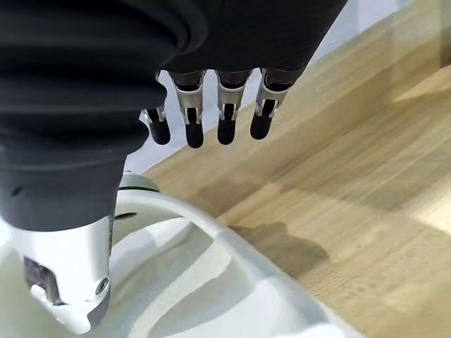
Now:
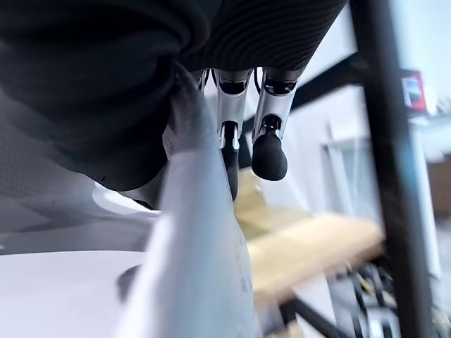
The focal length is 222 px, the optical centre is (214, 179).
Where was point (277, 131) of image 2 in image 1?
moved
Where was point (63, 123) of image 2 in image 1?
on the gripper
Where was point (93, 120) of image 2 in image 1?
on the gripper
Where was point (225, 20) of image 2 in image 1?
on the gripper
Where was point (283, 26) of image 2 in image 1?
on the gripper
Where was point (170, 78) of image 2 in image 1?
on the gripper
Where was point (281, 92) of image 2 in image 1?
on the gripper
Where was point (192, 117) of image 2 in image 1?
moved
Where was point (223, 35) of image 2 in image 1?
on the gripper
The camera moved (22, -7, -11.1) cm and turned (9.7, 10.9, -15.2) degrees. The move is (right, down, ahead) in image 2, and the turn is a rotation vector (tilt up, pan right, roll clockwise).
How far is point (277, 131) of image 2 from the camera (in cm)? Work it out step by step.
Match in image 1: it moved, so can't triangulate
Estimated depth ≈ 13.6 cm
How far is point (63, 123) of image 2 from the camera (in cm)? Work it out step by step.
Match in image 1: it moves with the camera, so can't triangulate
Estimated depth ≈ 6.3 cm
